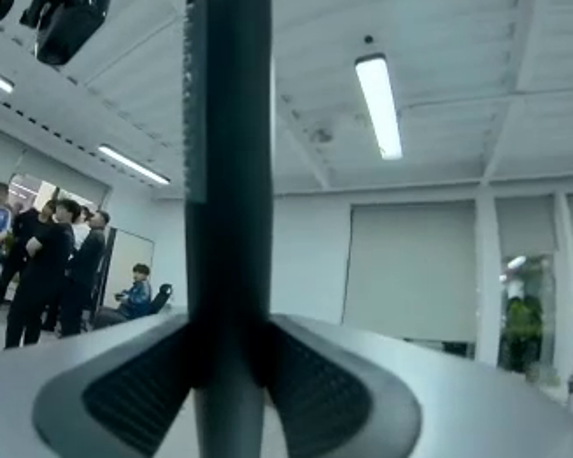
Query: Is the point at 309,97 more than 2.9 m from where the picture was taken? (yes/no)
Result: No.
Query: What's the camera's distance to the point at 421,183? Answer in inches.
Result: 117.8 in.
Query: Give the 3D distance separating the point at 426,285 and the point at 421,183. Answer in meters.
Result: 1.153 m.
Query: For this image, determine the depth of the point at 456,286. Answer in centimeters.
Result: 285.7 cm.
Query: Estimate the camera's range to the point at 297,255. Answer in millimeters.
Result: 3701 mm.
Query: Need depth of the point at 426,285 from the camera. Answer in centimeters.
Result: 299.1 cm.
